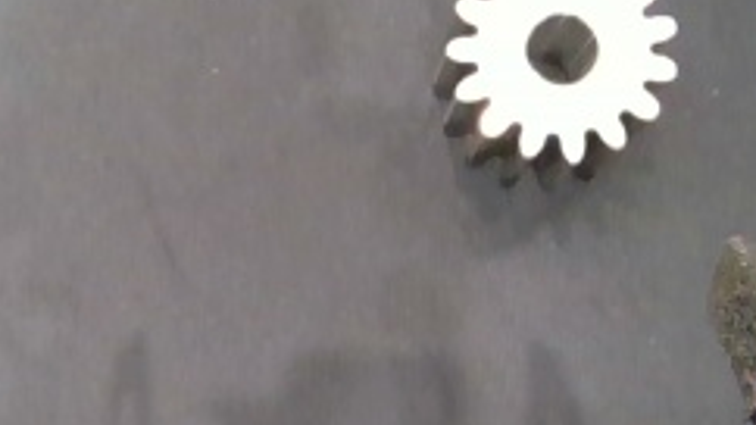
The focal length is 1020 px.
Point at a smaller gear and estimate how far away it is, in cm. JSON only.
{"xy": [535, 101], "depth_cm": 22.5}
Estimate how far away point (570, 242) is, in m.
0.25
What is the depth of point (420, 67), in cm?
25.9
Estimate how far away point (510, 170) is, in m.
0.25
